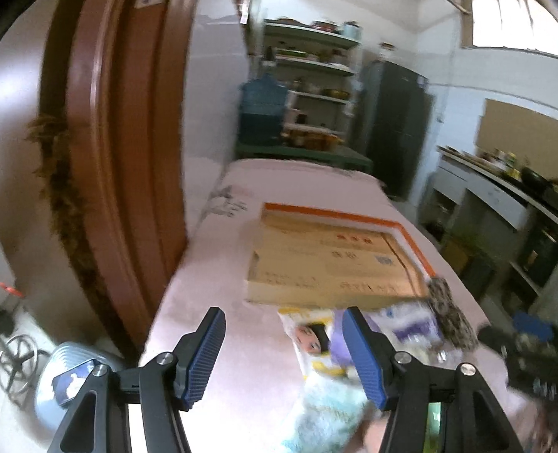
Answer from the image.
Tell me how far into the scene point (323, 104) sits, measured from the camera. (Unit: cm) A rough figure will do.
The distance from the camera to point (323, 104) is 230 centimeters.
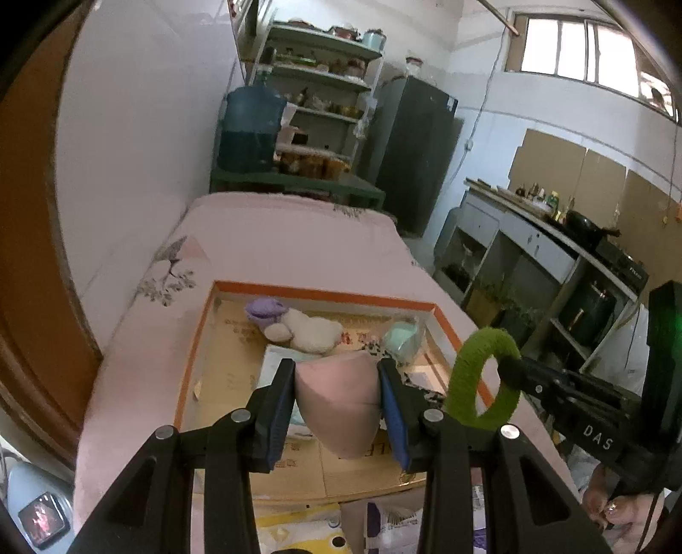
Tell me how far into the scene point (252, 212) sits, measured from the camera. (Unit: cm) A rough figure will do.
The distance from the camera to point (252, 212) is 56 centimeters.
